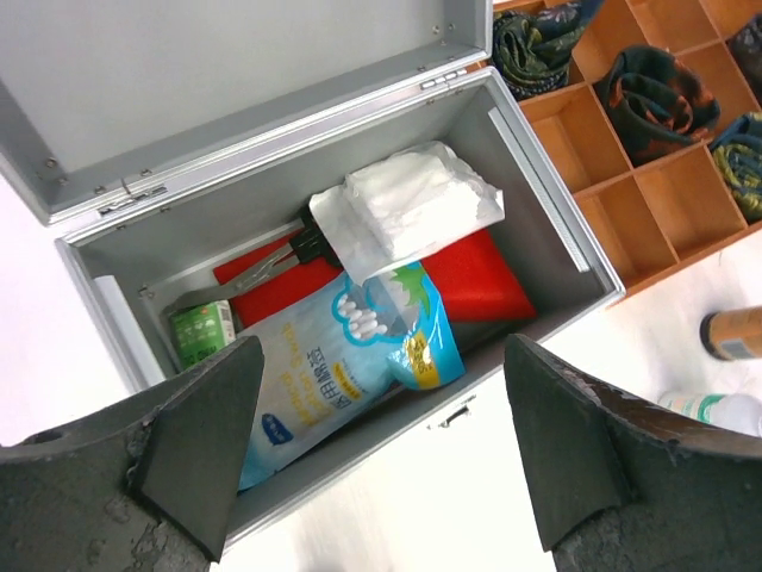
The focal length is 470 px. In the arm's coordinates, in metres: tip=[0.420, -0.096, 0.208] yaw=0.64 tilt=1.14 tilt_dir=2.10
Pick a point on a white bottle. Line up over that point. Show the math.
White bottle: pixel (736, 411)
Going straight down, the gripper lands at: (336, 370)
Error right in the image ≈ 0.285 m
Error up in the image ≈ -0.029 m
Image right, in the arm's axes = (cos(yaw), sin(yaw)) = (cos(0.64), sin(0.64)) = (0.802, 0.597)
Image up, in the arm's axes = (-sin(yaw), cos(yaw)) = (-0.597, 0.802)
Move = error right * image right + error up * image up = 0.285 * (0.802, 0.597) + (-0.029) * (-0.597, 0.802) = (0.246, 0.147) m
New position = tip + move = (0.420, -0.096) + (0.246, 0.147) = (0.666, 0.051) m
Length of the move = sqrt(0.246^2 + 0.147^2) = 0.287 m
Already lined up (within 0.02 m)? 0.287 >= 0.02, so no
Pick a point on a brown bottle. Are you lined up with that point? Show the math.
Brown bottle: pixel (731, 334)
Going straight down, the gripper lands at: (336, 370)
Error right in the image ≈ 0.336 m
Error up in the image ≈ 0.033 m
Image right, in the arm's axes = (cos(yaw), sin(yaw)) = (cos(0.64), sin(0.64)) = (0.802, 0.597)
Image up, in the arm's axes = (-sin(yaw), cos(yaw)) = (-0.597, 0.802)
Move = error right * image right + error up * image up = 0.336 * (0.802, 0.597) + 0.033 * (-0.597, 0.802) = (0.250, 0.227) m
New position = tip + move = (0.420, -0.096) + (0.250, 0.227) = (0.670, 0.131) m
Length of the move = sqrt(0.250^2 + 0.227^2) = 0.338 m
Lined up (within 0.02 m)? 0.338 >= 0.02, so no
